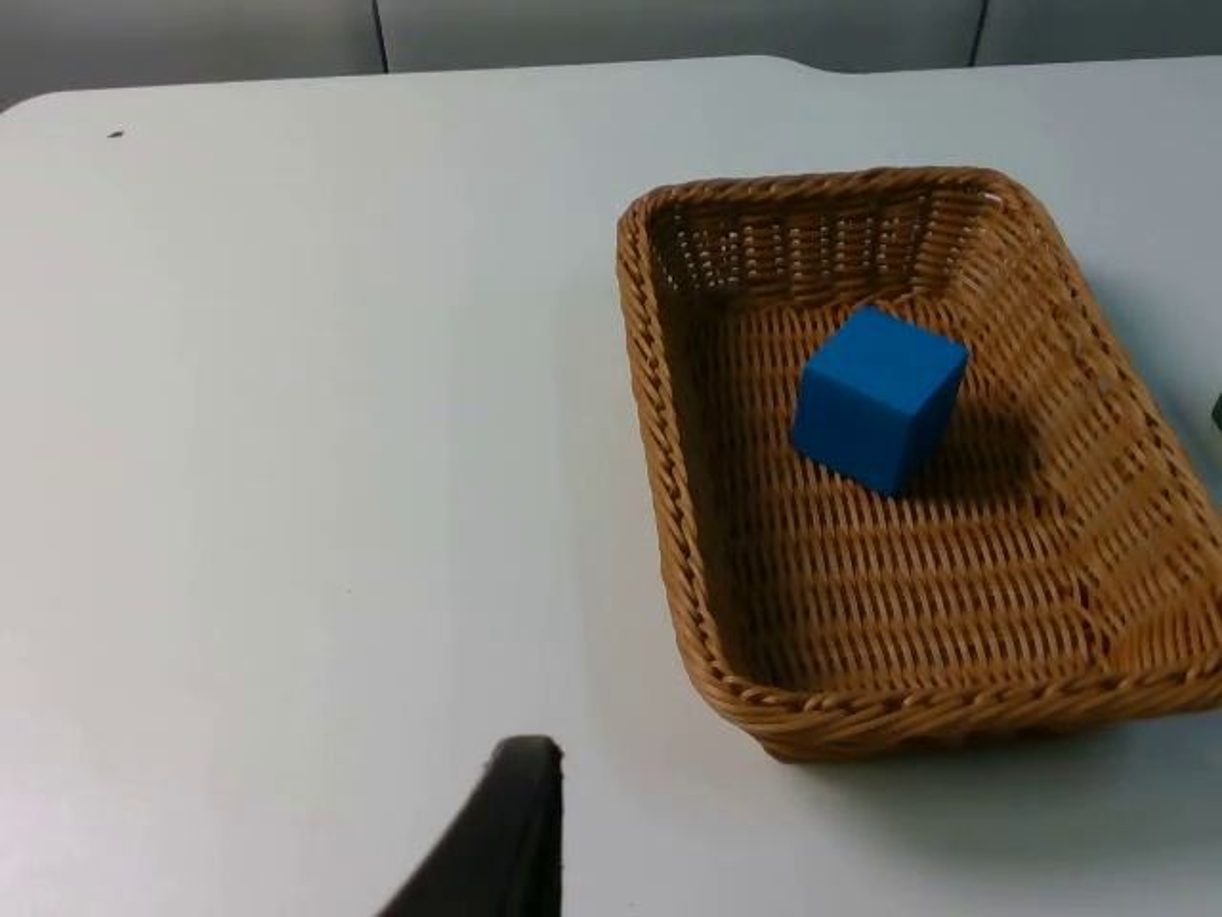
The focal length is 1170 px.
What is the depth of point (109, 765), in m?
0.435
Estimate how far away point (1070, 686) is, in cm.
37.9
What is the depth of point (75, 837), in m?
0.417
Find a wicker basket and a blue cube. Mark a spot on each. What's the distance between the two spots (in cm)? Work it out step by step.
Wicker basket: at (1037, 591), depth ≈ 47.0 cm
Blue cube: at (881, 386), depth ≈ 47.0 cm
Offset across the image ≈ 10.2 cm
Depth offset = 47.0 − 47.0 = 0.0 cm
Straight-line distance = √(offset across the image² + depth offset²) = √(10.2² + 0.0²) = 10.2 cm
